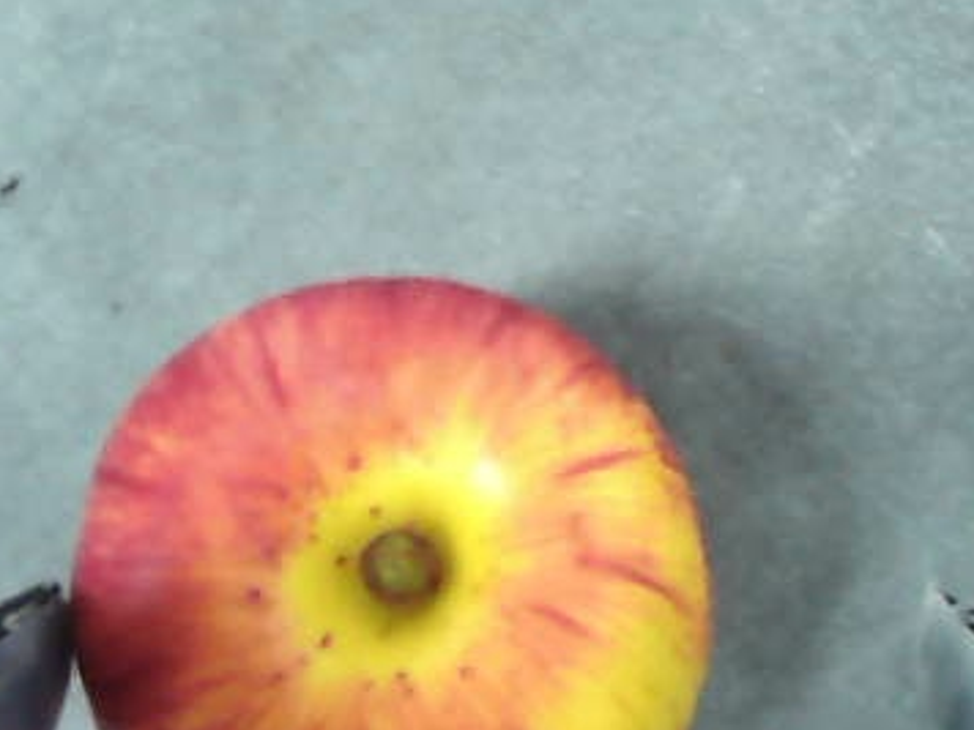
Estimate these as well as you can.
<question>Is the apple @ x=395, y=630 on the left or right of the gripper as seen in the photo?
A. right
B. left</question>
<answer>B</answer>
